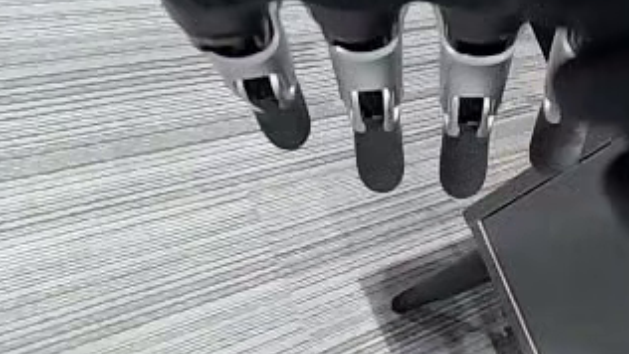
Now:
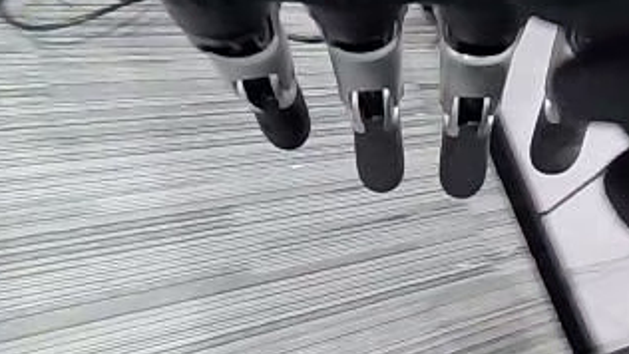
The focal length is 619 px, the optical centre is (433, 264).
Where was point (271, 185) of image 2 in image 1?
hidden
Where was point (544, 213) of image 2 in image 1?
hidden
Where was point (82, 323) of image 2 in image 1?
[207, 142]
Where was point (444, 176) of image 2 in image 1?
on the gripper
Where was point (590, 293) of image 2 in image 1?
hidden
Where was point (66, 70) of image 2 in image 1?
out of view
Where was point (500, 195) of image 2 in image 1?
[535, 48]
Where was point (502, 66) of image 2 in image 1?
on the gripper
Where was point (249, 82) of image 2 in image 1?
on the gripper
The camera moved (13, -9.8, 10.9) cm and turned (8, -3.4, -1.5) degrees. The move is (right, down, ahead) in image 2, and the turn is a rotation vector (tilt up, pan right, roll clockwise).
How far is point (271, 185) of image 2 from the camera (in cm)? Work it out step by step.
Match in image 1: hidden, so can't triangulate
Estimated depth ≈ 73.6 cm
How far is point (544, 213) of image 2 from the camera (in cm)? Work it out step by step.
Match in image 1: hidden, so can't triangulate
Estimated depth ≈ 84.9 cm
